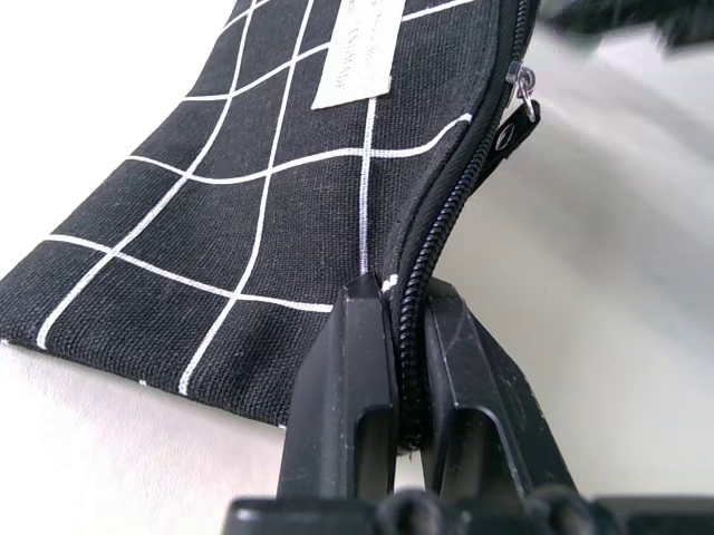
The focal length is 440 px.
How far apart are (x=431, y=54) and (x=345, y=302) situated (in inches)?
3.03

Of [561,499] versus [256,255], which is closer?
[561,499]

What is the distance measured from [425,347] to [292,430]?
24 millimetres

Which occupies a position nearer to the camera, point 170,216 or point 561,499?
point 561,499

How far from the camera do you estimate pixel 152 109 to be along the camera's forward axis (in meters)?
0.155

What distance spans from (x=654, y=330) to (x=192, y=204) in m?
0.195

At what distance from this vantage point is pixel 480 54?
0.348 ft

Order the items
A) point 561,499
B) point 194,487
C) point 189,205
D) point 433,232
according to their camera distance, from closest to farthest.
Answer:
point 561,499 < point 433,232 < point 194,487 < point 189,205

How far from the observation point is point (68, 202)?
0.126 meters

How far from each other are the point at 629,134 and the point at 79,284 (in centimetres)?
31.7

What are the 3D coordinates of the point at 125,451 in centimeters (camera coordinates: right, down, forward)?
(-5.6, 4.4, 10.5)

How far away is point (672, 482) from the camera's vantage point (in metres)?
0.150

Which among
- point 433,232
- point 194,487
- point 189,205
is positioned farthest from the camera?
point 189,205

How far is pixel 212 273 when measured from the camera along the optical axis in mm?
122

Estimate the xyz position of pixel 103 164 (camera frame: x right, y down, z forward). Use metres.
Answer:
(-0.079, -0.033, 0.136)

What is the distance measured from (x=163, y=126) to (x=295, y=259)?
0.250 feet

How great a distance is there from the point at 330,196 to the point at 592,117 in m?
0.236

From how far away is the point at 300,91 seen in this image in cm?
14.7

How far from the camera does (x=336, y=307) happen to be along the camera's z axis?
3.18 inches

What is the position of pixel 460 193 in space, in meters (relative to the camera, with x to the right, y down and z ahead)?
(0.020, -0.015, 0.084)

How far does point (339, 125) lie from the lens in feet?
0.418

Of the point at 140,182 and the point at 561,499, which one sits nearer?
the point at 561,499

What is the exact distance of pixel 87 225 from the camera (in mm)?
122
